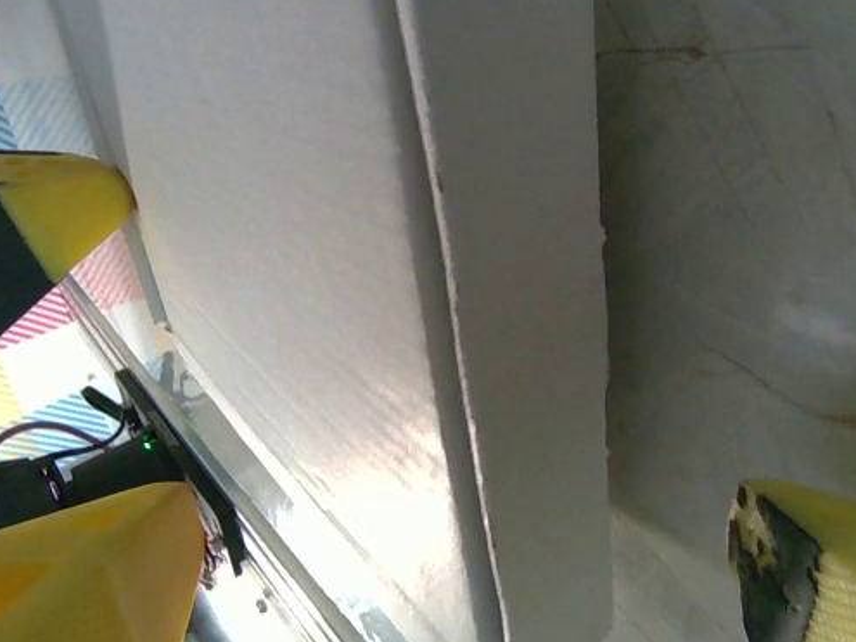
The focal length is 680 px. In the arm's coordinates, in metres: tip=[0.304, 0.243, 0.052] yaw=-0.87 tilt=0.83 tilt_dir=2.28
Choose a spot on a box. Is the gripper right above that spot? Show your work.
Box: pixel (334, 59)
Going straight down, the gripper lands at: (505, 487)
Gap right in the picture ≈ -0.022 m
Gap up in the picture ≈ 0.059 m
Picture right, in the arm's axes = (cos(yaw), sin(yaw)) = (cos(-0.87), sin(-0.87)) = (0.645, -0.764)
Picture up, in the arm's axes = (-sin(yaw), cos(yaw)) = (0.764, 0.645)
Move = gap right × picture right + gap up × picture up = -0.022 × (0.645, -0.764) + 0.059 × (0.764, 0.645) = (0.031, 0.055) m
Goal = tip + move = (0.304, 0.243) + (0.031, 0.055) = (0.335, 0.298) m
Length of the move = √(0.031² + 0.055²) = 0.063 m
Lined up (within 0.02 m)? 0.063 ≥ 0.02, so no
